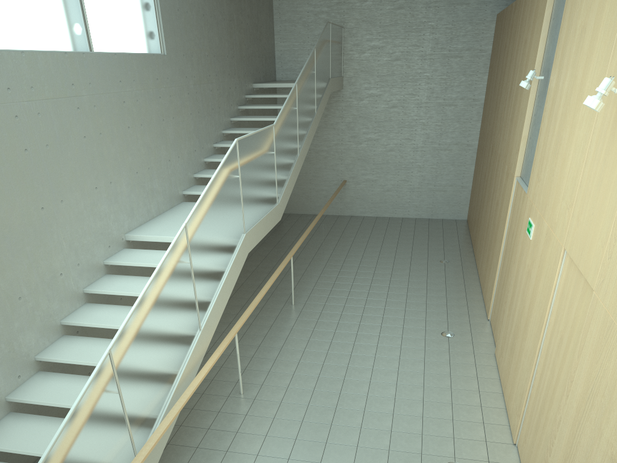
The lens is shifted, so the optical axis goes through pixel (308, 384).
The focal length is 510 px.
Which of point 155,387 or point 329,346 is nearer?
point 155,387

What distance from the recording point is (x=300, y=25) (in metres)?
11.2

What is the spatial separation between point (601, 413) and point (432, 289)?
20.0ft

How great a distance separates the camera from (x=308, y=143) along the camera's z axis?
8744 mm

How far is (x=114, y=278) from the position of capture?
5.88m

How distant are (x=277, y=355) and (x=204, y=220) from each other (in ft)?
7.93

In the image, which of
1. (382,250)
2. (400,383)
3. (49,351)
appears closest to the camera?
(49,351)

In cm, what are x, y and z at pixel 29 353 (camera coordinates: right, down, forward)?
(-267, -30, 491)

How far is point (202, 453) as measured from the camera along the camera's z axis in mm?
5192

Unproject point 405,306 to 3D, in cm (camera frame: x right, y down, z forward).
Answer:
(155, -126, 821)

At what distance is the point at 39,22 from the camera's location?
4.68m

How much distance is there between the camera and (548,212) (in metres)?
4.74

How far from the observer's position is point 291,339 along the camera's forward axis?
23.9 feet

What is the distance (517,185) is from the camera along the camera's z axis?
21.4 feet

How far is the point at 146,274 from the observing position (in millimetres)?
6925

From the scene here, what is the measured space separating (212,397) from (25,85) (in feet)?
11.4

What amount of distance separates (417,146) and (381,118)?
41.3 inches

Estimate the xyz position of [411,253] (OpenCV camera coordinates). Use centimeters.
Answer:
(210, -268, 1047)

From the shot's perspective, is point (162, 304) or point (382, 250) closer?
point (162, 304)

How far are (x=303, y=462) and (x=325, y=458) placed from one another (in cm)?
23

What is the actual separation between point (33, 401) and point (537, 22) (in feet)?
23.0

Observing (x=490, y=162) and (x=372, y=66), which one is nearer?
(x=490, y=162)

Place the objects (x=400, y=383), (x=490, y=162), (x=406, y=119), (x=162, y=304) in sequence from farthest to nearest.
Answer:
(x=406, y=119) > (x=490, y=162) > (x=400, y=383) > (x=162, y=304)
